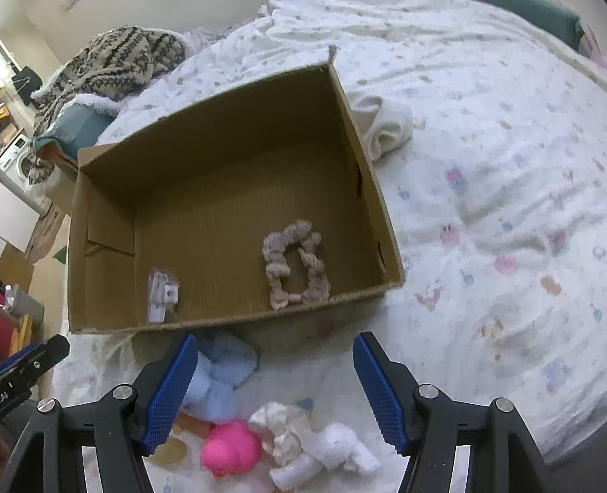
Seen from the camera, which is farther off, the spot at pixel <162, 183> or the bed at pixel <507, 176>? the spot at pixel <162, 183>
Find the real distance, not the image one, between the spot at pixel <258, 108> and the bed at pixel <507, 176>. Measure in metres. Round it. 0.27m
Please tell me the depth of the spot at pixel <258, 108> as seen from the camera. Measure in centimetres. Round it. 23cm
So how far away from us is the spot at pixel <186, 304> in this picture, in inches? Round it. 10in
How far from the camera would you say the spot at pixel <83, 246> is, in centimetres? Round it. 22cm
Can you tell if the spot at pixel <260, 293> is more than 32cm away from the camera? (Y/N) N
